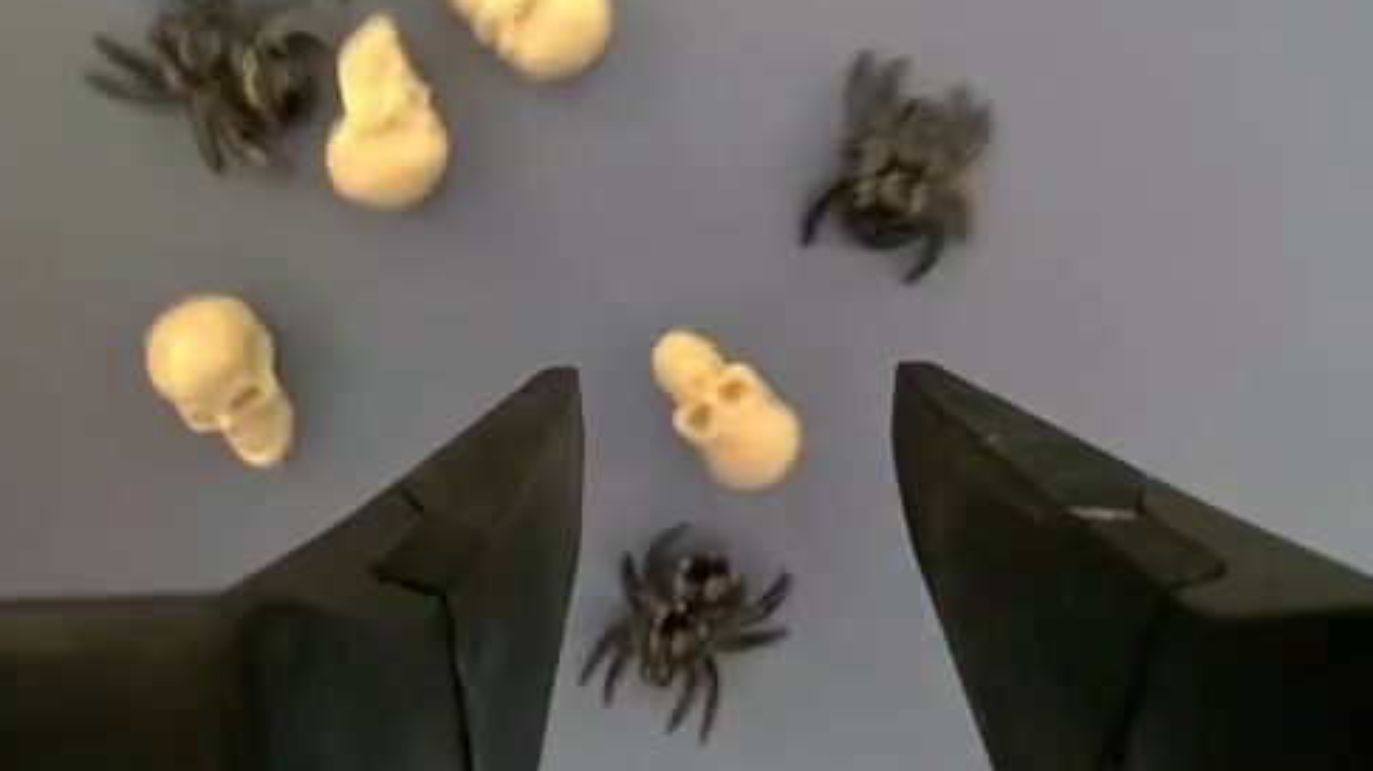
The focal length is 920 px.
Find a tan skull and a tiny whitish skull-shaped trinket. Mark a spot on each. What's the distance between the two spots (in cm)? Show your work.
Tan skull: at (388, 139), depth ≈ 12.3 cm
Tiny whitish skull-shaped trinket: at (213, 377), depth ≈ 12.3 cm
Gap in the image plane ≈ 4.0 cm
Depth gap = 12.3 − 12.3 = 0.0 cm
Total distance = √(gap in the image plane² + depth gap²) = √(4.0² + 0.0²) = 4.0 cm
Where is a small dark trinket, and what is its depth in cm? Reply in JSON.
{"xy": [916, 136], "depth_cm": 13.9}
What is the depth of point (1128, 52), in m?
0.142
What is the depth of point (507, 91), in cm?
13.5
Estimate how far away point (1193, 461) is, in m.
0.148
